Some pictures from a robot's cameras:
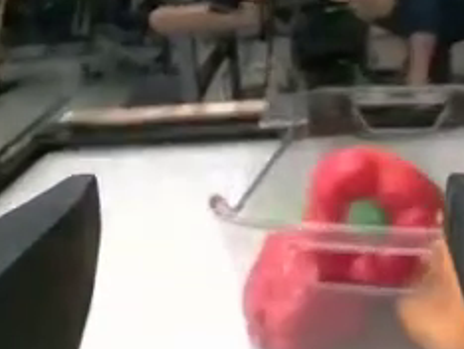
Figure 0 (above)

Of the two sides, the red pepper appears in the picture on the right.
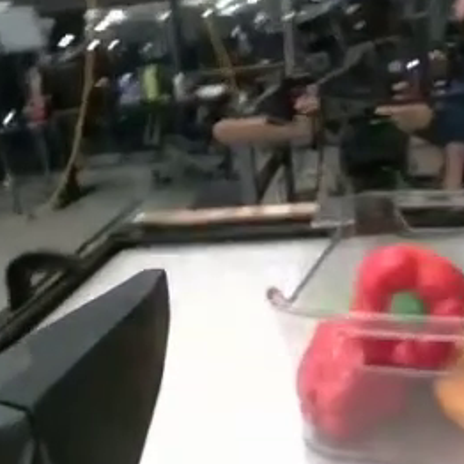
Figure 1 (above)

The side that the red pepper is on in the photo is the right.
